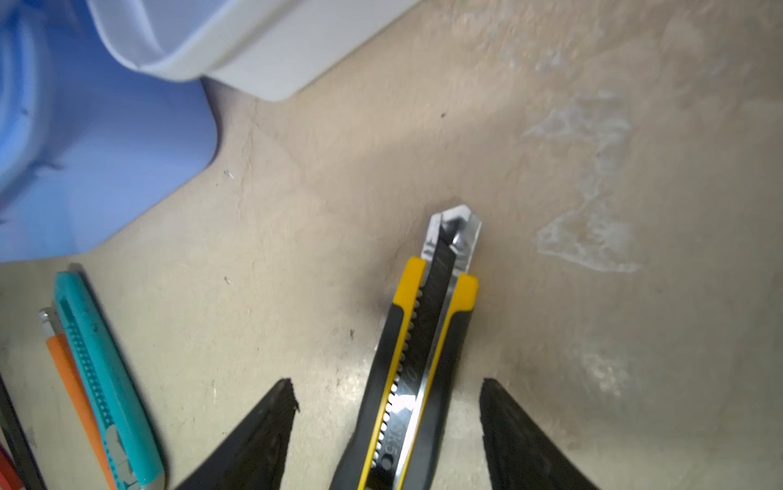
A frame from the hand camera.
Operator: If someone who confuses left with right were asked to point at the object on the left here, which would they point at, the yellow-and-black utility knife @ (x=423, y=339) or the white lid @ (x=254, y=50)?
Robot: the yellow-and-black utility knife
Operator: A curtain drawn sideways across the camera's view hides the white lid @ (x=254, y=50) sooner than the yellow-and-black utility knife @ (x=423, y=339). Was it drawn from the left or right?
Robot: left
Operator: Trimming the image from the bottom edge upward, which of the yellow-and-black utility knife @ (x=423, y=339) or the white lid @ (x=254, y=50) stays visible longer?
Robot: the white lid
